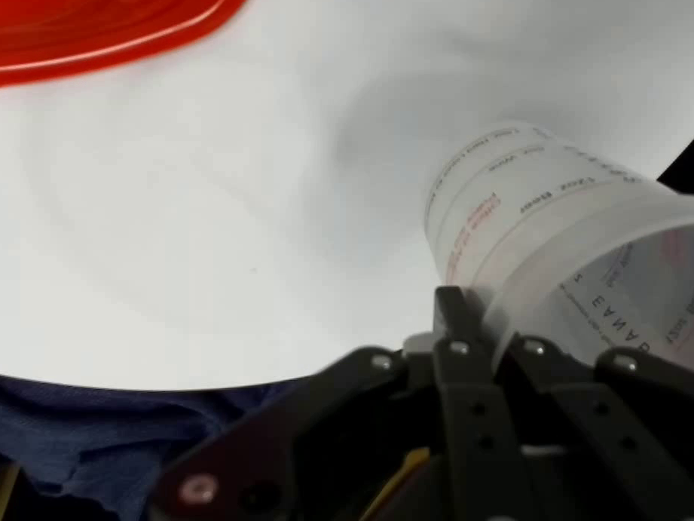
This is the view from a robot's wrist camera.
[request] Range to the spot at pixel x=156, y=100?
[reply] 0.265 m
[request] Range to the spot at pixel x=99, y=28?
[reply] 0.227 m
[request] Range to the spot at pixel x=85, y=288?
[reply] 0.336 m
[request] Range to the spot at pixel x=661, y=322?
[reply] 0.198 m
[request] Range to the spot at pixel x=549, y=156?
[reply] 0.182 m
[request] Range to the spot at pixel x=101, y=314?
[reply] 0.352 m
[request] What distance is there between the spot at pixel x=99, y=28 and the spot at pixel x=406, y=189?
[reply] 0.167 m
[request] Depth estimate for the spot at pixel x=406, y=189, please.
[reply] 0.312 m
